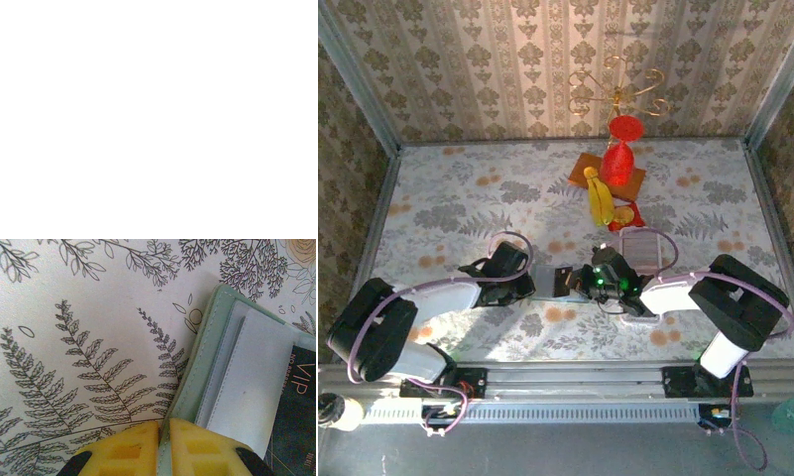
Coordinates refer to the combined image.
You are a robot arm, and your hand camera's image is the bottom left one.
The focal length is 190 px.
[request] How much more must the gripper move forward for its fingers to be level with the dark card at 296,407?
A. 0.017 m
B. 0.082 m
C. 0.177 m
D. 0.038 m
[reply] A
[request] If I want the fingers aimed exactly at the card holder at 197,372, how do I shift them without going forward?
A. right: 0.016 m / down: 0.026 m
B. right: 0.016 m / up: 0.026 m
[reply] B
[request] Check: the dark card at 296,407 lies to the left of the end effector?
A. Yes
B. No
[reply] B
